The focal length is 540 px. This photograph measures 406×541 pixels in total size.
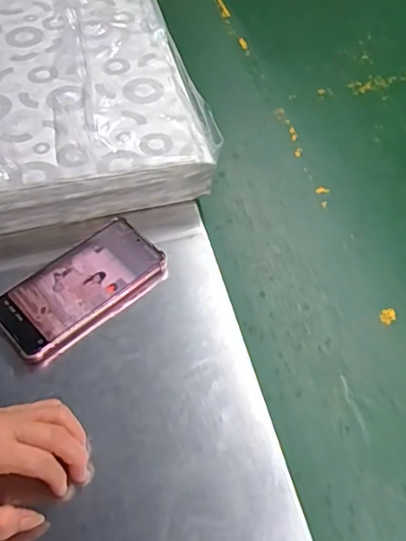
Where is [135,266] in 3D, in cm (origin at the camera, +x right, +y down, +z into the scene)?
(-6.7, -0.5, 54.4)

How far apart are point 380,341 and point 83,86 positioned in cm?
43.9

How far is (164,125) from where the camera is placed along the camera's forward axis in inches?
23.66

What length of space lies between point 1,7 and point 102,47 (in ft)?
0.572

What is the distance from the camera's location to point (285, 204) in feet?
2.148

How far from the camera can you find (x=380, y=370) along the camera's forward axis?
20.90 inches

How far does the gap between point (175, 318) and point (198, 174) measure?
0.164 metres

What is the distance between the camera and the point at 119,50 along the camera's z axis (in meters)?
0.675

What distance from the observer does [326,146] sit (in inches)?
27.87

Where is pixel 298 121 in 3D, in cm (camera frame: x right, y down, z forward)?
(13.3, -20.7, 73.9)

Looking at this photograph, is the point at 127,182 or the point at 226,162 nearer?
the point at 127,182

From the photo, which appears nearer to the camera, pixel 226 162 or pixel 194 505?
pixel 194 505

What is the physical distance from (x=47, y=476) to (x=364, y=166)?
1.685ft

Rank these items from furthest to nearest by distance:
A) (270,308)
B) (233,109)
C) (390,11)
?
(390,11), (233,109), (270,308)

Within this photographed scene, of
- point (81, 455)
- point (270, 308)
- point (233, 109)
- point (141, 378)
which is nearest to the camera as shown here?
point (81, 455)

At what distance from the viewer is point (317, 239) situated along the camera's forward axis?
62.0 centimetres

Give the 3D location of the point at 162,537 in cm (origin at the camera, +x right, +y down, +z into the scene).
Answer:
(-3.0, 19.9, 42.1)

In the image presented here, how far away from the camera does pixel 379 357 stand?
53.9 centimetres

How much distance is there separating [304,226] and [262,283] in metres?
0.096

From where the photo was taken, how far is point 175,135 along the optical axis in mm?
592

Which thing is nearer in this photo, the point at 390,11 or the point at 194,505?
the point at 194,505

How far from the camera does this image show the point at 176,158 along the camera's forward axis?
572 millimetres

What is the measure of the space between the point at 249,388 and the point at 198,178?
234mm
